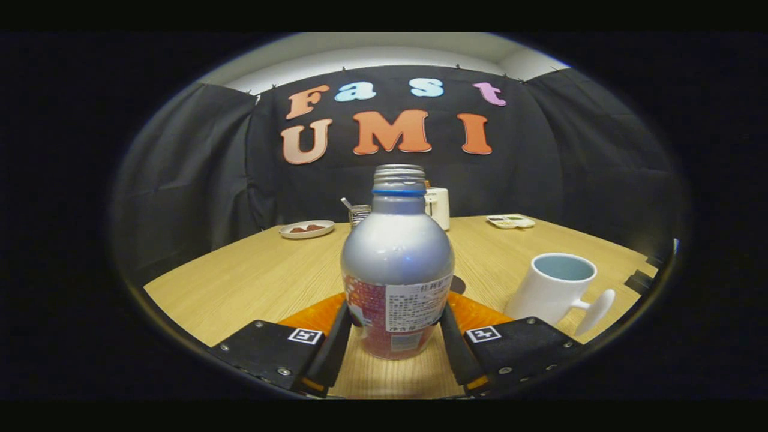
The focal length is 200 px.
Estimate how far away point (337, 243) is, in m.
0.511
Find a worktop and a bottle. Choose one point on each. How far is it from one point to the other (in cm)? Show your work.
Worktop: at (239, 281), depth ≈ 28.0 cm
Bottle: at (396, 263), depth ≈ 8.7 cm
Gap across the image ≈ 30.6 cm
Depth gap = 28.0 - 8.7 = 19.3 cm
Straight-line distance = √(gap across the image² + depth gap²) = √(30.6² + 19.3²) = 36.2 cm
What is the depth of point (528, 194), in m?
0.748
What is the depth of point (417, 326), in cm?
9.8
